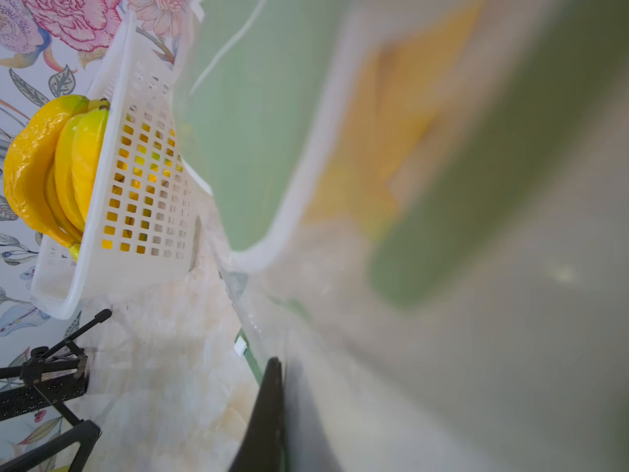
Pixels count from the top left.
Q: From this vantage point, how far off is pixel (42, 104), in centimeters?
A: ~45.1 centimeters.
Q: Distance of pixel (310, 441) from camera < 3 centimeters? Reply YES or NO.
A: NO.
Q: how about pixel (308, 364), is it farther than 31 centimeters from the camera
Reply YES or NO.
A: NO.
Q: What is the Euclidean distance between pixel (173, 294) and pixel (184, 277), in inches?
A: ~1.1 inches.
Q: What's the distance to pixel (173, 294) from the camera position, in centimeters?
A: ~29.0 centimeters.
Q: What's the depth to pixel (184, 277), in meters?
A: ~0.280 meters.
